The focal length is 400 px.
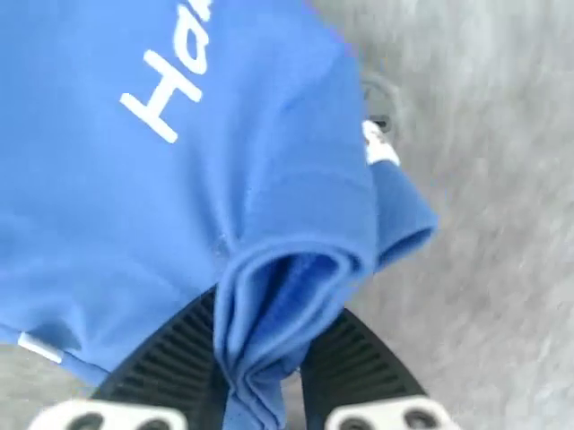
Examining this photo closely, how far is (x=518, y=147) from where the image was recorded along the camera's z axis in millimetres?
163

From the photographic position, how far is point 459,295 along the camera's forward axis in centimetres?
18.9

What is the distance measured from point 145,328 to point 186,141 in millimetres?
74

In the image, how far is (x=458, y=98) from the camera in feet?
0.503

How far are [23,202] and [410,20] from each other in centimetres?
14.8

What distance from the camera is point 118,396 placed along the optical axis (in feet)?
0.253

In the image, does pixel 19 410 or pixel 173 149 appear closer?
pixel 173 149

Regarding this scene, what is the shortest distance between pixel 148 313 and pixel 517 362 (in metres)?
0.183

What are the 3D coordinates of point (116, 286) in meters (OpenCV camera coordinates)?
(-0.067, 0.026, 0.152)

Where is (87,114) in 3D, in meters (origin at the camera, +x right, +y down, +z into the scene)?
(-0.068, -0.033, 0.133)

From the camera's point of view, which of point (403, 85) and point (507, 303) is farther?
point (507, 303)

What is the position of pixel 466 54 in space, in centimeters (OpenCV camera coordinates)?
(6.2, -5.9, 14.7)

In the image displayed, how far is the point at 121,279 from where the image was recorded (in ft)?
0.496

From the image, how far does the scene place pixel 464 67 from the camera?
14.9cm

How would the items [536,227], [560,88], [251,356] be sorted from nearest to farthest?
[251,356]
[560,88]
[536,227]

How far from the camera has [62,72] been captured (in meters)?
0.128

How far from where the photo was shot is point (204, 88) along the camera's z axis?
13.0 centimetres

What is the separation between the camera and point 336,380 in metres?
0.089

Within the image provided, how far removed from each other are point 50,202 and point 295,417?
152mm

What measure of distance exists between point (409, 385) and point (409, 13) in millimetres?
120

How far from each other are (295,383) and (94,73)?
0.520 ft

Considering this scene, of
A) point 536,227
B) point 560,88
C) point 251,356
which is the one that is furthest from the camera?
point 536,227
